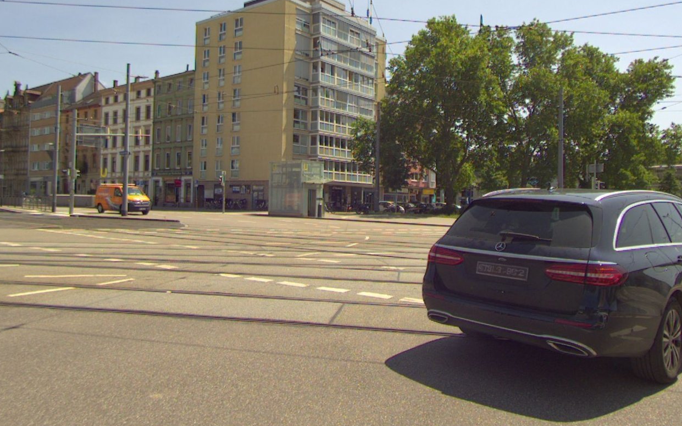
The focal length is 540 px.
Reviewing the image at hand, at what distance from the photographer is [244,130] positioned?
61.5m

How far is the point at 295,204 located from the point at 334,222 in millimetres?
15394

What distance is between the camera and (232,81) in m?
62.6

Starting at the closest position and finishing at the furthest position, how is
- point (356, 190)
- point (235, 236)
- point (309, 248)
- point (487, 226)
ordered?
point (487, 226)
point (309, 248)
point (235, 236)
point (356, 190)

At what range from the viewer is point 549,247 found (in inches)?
148

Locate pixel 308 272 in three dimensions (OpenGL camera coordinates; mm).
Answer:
(-599, -1021, -9722)

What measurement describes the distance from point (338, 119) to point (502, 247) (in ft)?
202

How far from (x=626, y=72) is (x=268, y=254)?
62.0 m

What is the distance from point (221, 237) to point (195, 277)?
8.46 m

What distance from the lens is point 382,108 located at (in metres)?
60.0

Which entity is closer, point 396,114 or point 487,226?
point 487,226

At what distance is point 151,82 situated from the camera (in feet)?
239

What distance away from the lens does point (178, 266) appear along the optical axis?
9.69 m

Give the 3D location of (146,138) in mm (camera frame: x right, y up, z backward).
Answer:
(-27138, 10011, -73507)

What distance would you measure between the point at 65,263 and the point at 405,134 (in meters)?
49.9

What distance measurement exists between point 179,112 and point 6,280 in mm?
64820

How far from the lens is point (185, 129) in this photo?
226 feet

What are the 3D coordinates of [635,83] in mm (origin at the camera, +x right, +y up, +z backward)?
(30377, 12985, -57560)

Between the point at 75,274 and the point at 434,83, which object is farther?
the point at 434,83

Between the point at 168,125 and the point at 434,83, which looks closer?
the point at 434,83

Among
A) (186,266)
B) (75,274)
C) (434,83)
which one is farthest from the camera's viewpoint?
(434,83)

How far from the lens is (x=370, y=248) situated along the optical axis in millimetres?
14363

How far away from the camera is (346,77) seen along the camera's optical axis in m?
65.4
